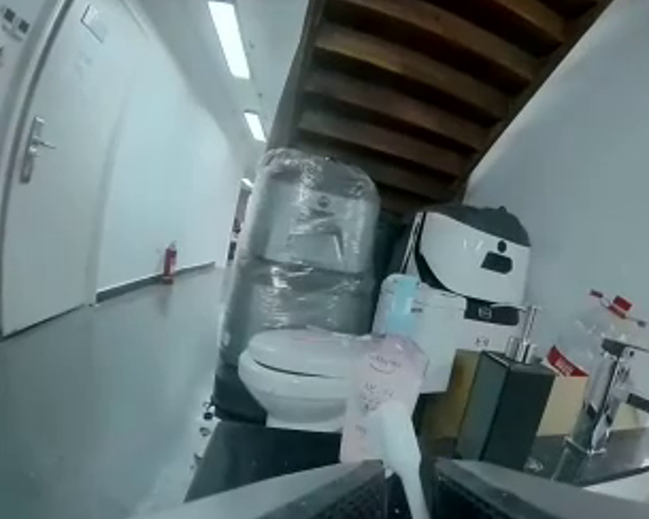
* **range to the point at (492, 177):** 1.95 m
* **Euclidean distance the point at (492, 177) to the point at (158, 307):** 3.01 m
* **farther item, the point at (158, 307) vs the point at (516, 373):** the point at (158, 307)
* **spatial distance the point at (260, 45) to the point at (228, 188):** 2.83 m
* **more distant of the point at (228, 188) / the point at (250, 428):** the point at (228, 188)
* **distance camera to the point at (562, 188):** 1.27 m
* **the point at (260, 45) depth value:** 2.94 m
